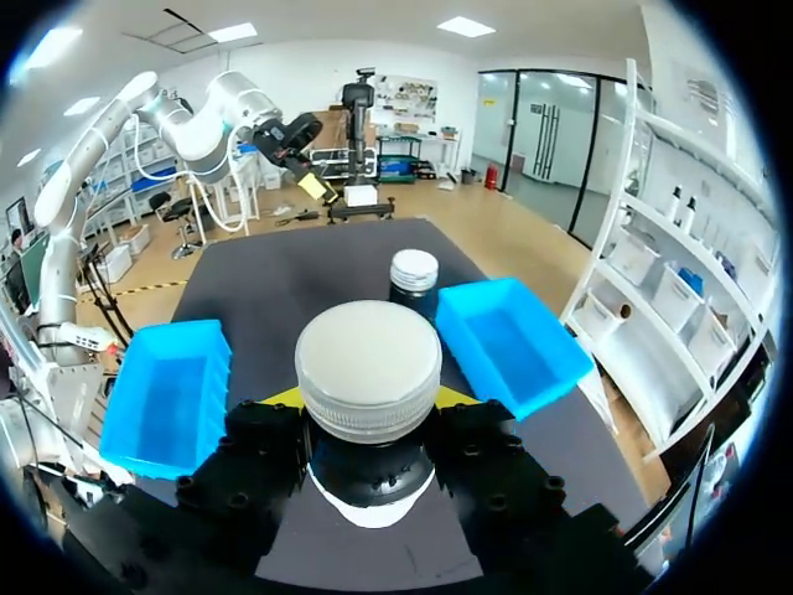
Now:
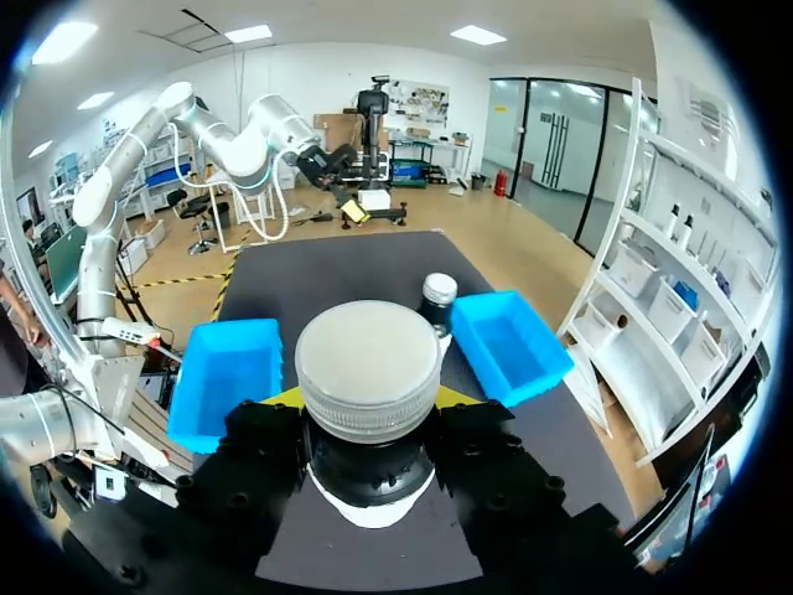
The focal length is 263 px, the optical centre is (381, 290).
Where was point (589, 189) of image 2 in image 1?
[581, 180]
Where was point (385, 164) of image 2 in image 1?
[373, 160]
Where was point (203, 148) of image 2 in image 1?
[163, 136]
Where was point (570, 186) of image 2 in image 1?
[562, 178]
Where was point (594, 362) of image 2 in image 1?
[595, 355]
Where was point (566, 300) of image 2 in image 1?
[565, 292]
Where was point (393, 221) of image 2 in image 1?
[381, 216]
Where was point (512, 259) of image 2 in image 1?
[505, 252]
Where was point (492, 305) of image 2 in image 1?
[487, 296]
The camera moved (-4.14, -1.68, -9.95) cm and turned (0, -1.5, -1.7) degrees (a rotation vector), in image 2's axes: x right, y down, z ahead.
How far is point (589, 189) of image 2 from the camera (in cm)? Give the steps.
In image 1: (581, 180)
Lens distortion: too large to triangulate
Depth by eye ≈ 245.3 cm
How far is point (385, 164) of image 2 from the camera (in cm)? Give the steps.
In image 1: (373, 160)
Lens distortion: too large to triangulate
Depth by eye ≈ 354.9 cm
